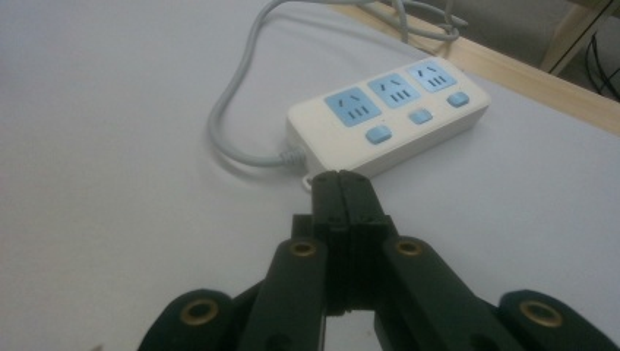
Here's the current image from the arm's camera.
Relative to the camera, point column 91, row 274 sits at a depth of 7.5 inches.
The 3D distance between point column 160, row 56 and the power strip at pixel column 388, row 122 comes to 8.9 inches.
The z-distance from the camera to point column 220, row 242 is 8.2 inches.
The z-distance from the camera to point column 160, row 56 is 12.0 inches.
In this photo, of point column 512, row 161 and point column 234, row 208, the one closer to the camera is point column 234, row 208.
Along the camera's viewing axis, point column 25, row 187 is 8.6 inches out.
